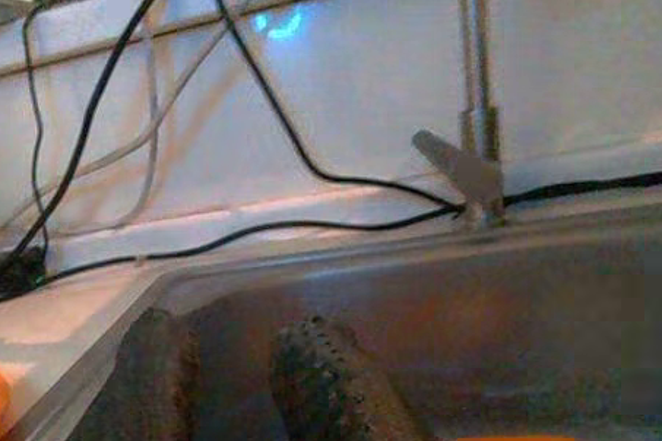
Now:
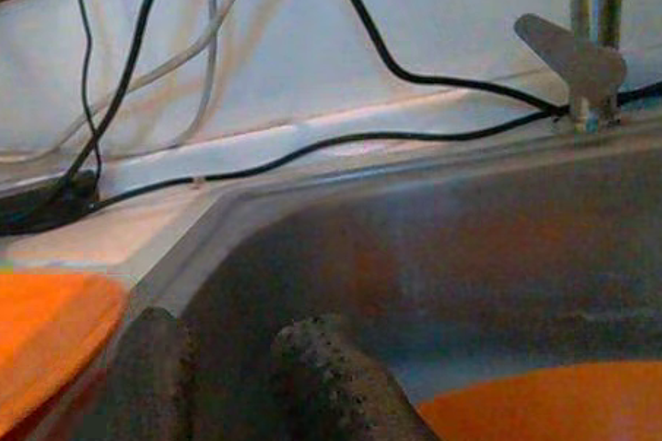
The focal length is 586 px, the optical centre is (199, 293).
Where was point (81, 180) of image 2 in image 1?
[28, 255]
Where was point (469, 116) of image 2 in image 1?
[382, 210]
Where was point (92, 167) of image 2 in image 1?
[40, 243]
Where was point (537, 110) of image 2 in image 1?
[438, 207]
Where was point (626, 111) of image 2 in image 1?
[511, 212]
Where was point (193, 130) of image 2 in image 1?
[136, 212]
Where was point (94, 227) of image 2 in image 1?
[40, 301]
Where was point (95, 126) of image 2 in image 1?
[44, 205]
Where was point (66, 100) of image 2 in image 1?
[17, 180]
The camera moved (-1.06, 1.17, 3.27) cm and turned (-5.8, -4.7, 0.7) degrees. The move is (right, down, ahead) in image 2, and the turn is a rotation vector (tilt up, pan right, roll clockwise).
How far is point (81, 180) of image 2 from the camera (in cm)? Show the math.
In image 1: (28, 255)
Lens distortion: small
Corrected for the turn = (28, 255) rotated by (5.8, 4.7, -0.7) degrees = (77, 198)
Shift in y = 198 − 180 = 18 px
Pixels from centre = 198 − 293 = -95 px
Depth = (focal length × move down − pixels from centre × move ahead) / shift = (586 × 1.17 − (-95) × 3.27) / 18 = (685.62 − (-310.65)) / 18 = 996.27 / 18 = 55.3 cm
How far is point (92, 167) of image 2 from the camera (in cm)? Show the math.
In image 1: (40, 243)
Lens distortion: small
Corrected for the turn = (40, 243) rotated by (5.8, 4.7, -0.7) degrees = (88, 186)
Shift in y = 186 − 167 = 19 px
Pixels from centre = 186 − 293 = -107 px
Depth = (focal length × move down − pixels from centre × move ahead) / shift = (586 × 1.17 − (-107) × 3.27) / 19 = (685.62 − (-349.89)) / 19 = 1035.51 / 19 = 54.5 cm
